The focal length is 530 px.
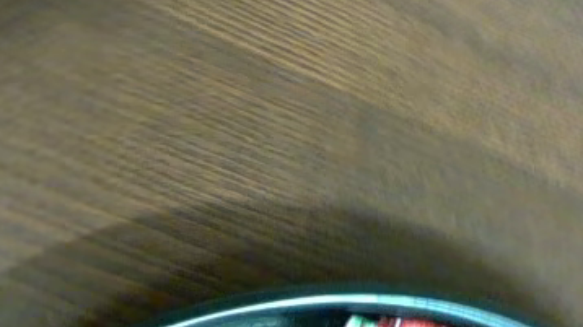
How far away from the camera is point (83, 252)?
16.6 centimetres

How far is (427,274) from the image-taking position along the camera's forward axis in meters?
0.202

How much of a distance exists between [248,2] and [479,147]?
0.106 meters

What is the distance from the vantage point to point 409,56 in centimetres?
20.7

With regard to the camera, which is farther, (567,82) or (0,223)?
(567,82)

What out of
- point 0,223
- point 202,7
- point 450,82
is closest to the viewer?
point 0,223

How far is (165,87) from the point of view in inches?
7.13

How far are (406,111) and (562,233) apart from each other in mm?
85

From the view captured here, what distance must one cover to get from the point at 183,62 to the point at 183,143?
0.029 metres

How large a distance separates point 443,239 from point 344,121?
60mm

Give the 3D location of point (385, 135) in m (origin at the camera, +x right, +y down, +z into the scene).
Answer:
(0.035, -0.010, 0.202)

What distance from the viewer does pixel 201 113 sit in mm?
182

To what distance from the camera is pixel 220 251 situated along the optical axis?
0.178 metres

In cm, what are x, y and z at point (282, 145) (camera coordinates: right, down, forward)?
(-0.3, -0.6, 18.8)

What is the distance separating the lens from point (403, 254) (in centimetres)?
19.9

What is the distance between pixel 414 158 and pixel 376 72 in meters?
0.036

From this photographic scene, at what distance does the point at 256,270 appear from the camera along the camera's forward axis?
181 millimetres

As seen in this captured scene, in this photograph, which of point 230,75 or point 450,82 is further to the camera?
point 450,82

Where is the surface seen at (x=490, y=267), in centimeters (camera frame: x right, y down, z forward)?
(7.8, 4.1, 21.0)

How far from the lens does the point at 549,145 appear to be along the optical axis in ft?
0.726

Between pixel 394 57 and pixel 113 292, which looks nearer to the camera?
pixel 113 292

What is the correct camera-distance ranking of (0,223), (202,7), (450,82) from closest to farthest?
(0,223) < (202,7) < (450,82)

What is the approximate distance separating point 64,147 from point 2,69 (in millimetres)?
32
